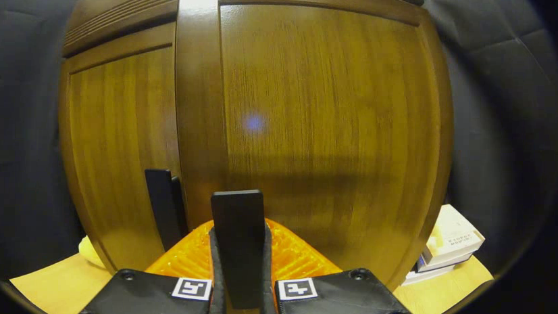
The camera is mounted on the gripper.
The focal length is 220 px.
<question>depth from camera for the spot at (x=122, y=185)
Answer in mm.</question>
<answer>231</answer>
<question>From the camera's point of view, is the spot at (x=288, y=111) or the spot at (x=77, y=198) farther away?</question>
<answer>spot at (x=77, y=198)</answer>
<question>Tell me by how much the spot at (x=400, y=238) is farther from the camera than the spot at (x=197, y=181). Answer in mm.</question>
<answer>68</answer>
<question>I'd like the distance from the camera to the spot at (x=242, y=144). Answer in mm.</question>
<answer>171</answer>
<question>What's the range from the camera to the spot at (x=65, y=63) in mm?</question>
<answer>187</answer>
<question>Tell me the distance between the spot at (x=400, y=238) and the spot at (x=65, y=63). Answer in mm.</question>
<answer>575</answer>
<question>Quick check: how far is the spot at (x=77, y=198) from the spot at (x=288, y=111) in mm?</question>
<answer>373</answer>
